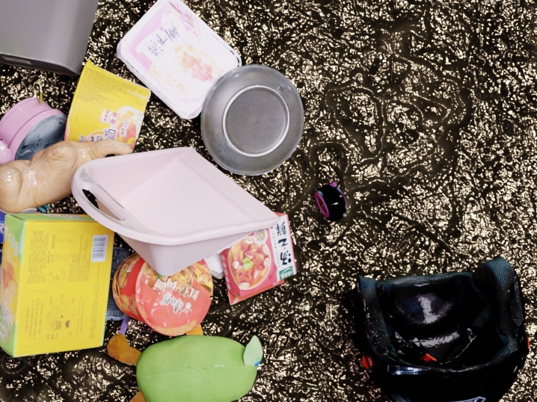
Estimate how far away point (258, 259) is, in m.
1.06
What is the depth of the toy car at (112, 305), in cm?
112.8
